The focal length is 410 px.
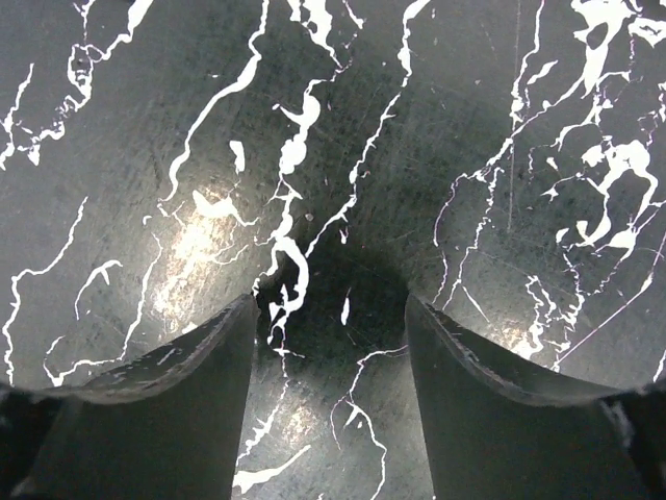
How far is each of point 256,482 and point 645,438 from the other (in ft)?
0.513

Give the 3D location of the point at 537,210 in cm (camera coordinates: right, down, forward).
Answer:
(7.4, -1.6, 15.1)

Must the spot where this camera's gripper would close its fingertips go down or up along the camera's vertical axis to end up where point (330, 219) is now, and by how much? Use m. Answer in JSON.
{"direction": "up", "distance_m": 0.032}

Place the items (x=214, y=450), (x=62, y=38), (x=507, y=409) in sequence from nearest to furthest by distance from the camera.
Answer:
(x=507, y=409)
(x=214, y=450)
(x=62, y=38)

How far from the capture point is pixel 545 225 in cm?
15.1

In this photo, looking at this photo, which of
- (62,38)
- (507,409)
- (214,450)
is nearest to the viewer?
(507,409)

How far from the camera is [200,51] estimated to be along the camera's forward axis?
14.2 cm

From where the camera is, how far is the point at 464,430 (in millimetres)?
83

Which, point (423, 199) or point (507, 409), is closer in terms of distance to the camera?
point (507, 409)

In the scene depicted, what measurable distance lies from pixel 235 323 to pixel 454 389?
6.2 centimetres

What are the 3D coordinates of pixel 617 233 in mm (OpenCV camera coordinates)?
(106, -8, 152)

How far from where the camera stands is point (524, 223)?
0.496 feet

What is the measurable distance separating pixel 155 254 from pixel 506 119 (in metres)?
0.137

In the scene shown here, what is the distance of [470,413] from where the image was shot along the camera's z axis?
3.13 inches

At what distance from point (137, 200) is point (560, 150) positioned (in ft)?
0.510

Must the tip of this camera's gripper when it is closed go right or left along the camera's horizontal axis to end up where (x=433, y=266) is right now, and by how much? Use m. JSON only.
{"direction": "right", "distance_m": 0.038}

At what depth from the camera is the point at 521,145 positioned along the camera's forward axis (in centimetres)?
14.8

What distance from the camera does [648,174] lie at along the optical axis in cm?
15.0

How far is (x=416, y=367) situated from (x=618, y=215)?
0.319ft

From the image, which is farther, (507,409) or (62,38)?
(62,38)

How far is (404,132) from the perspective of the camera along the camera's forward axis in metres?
0.146

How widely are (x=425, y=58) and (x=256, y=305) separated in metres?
0.107

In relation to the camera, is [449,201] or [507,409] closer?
[507,409]

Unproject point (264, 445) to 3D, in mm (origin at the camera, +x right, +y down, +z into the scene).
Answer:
(-29, 76, 161)

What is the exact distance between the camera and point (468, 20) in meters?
0.142

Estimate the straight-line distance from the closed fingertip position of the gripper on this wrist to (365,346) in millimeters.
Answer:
21

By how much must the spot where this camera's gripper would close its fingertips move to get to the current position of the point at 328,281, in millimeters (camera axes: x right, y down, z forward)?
(-2, -9, 4)
